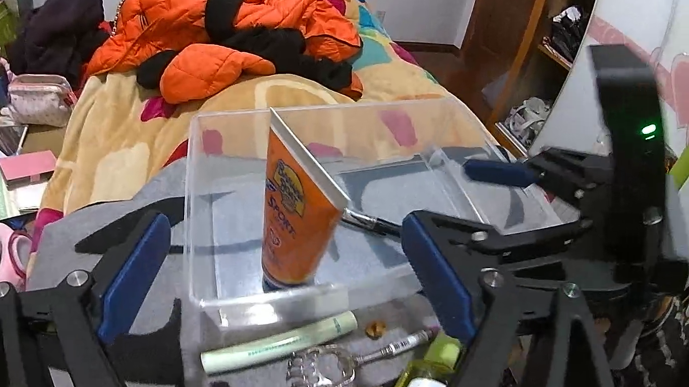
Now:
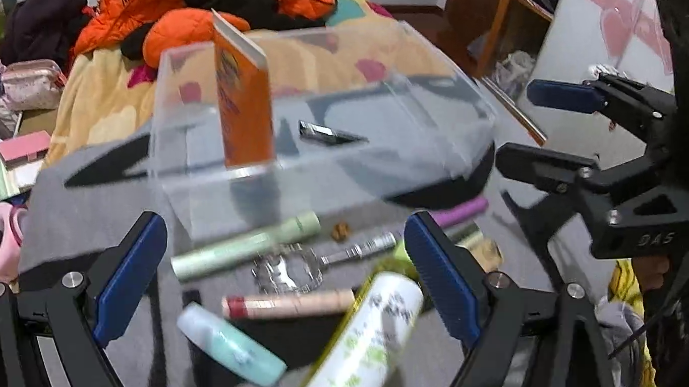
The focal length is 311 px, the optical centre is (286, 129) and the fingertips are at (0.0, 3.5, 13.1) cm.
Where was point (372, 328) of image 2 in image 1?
out of view
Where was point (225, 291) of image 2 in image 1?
[256, 386]
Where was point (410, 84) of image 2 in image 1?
[446, 158]
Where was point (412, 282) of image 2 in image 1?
[441, 383]
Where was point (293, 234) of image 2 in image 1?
[330, 334]
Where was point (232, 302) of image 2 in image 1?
out of view
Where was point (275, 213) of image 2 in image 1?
[311, 313]
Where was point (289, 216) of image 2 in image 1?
[326, 317]
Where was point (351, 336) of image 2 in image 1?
out of view
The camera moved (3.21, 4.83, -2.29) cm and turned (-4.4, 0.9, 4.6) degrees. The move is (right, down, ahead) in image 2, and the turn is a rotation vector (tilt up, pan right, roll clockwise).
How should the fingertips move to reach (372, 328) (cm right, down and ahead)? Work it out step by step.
In image 1: out of view, so can't triangulate
Estimated depth ≈ 13.8 cm
Right of the camera ≈ 4.6 cm
Down from the camera ≈ 10.8 cm
Offset = (right, down, depth) − fingertips = (4.6, 10.8, 13.8) − (0.0, 3.5, 13.1) = (4.6, 7.3, 0.7) cm
Is that point where the fingertips would close? no
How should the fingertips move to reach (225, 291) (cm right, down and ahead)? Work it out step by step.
In image 1: (256, 386)
Lens distortion: too large to triangulate
Estimated depth ≈ 18.6 cm
Right of the camera ≈ -4.1 cm
Down from the camera ≈ 10.9 cm
Offset = (right, down, depth) − fingertips = (-4.1, 10.9, 18.6) − (0.0, 3.5, 13.1) = (-4.1, 7.4, 5.5) cm
Is that point where the fingertips would close? no
